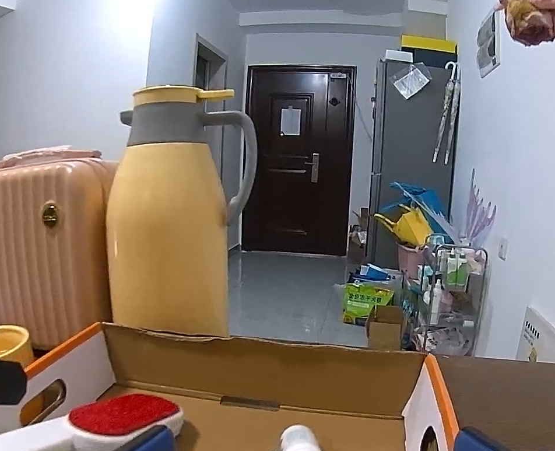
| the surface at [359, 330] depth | 2.69 meters |
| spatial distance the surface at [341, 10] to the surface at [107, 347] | 4.50 meters |
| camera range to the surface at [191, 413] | 0.37 meters |
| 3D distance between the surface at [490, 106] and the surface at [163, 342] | 2.08 meters |
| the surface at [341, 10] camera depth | 4.14 meters |
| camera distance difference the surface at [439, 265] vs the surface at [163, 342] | 1.46 meters |
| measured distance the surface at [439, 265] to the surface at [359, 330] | 0.99 meters |
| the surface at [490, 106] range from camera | 1.96 meters |
